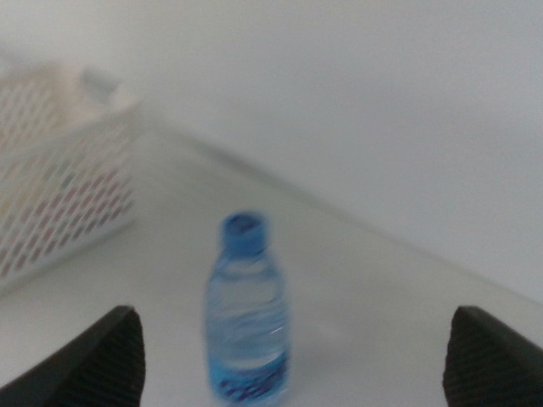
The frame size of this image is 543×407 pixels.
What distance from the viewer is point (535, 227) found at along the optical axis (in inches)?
18.84

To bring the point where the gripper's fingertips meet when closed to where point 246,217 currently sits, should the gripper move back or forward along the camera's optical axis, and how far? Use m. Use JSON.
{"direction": "forward", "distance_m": 0.221}

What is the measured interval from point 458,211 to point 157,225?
1.134 feet

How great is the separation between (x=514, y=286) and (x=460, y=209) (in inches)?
3.72

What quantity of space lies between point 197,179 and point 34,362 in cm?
32.9

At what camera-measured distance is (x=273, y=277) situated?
350mm

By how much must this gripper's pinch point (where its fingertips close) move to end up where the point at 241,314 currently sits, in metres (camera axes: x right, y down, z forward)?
(-0.027, 0.044, 0.226)

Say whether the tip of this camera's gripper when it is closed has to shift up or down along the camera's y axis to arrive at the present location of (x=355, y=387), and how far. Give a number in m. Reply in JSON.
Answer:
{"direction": "down", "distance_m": 0.123}

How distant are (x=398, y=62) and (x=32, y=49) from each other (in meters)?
0.781

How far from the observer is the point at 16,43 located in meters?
1.028

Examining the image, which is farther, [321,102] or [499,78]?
[321,102]

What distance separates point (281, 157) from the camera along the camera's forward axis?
0.666 m

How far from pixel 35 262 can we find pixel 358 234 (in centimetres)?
35.4

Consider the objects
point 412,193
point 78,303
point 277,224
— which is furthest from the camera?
point 277,224

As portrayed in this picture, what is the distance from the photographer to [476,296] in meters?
0.519

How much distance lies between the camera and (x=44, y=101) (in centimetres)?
64.0

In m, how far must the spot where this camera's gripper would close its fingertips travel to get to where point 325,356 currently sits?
0.360

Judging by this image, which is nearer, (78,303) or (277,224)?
(78,303)

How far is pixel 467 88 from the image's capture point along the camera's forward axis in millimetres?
462

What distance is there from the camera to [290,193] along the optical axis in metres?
0.684

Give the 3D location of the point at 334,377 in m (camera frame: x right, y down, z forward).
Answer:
(0.054, 0.149, 0.441)

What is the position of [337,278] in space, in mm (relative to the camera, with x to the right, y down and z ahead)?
(71, 80, 545)

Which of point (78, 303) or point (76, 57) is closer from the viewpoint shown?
point (78, 303)

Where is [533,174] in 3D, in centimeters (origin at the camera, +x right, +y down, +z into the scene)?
(23.2, -2.6, 45.7)

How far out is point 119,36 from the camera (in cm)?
77.9

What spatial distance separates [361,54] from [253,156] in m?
0.231

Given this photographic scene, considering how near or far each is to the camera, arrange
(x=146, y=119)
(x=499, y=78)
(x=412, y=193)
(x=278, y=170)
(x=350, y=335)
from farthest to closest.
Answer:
(x=146, y=119)
(x=278, y=170)
(x=412, y=193)
(x=350, y=335)
(x=499, y=78)
